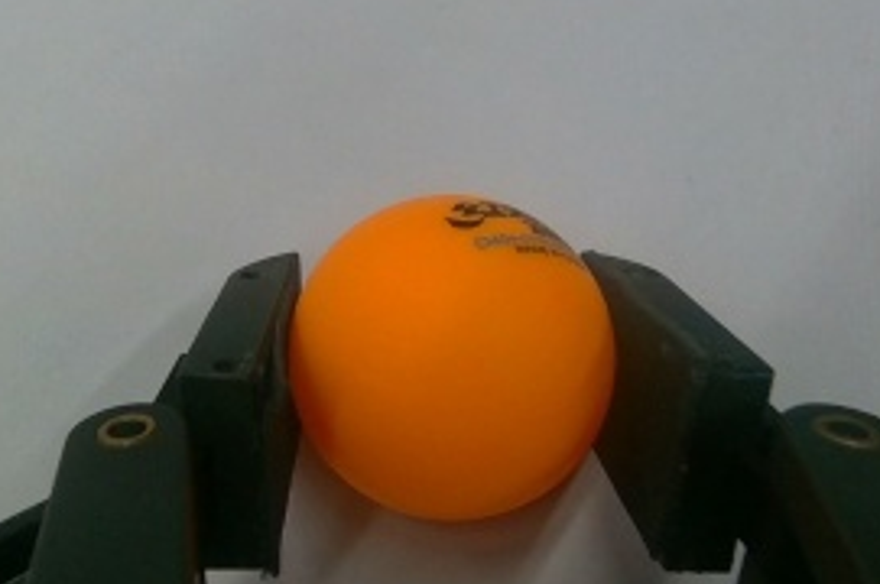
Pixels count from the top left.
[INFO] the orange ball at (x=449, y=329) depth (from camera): 3 inches
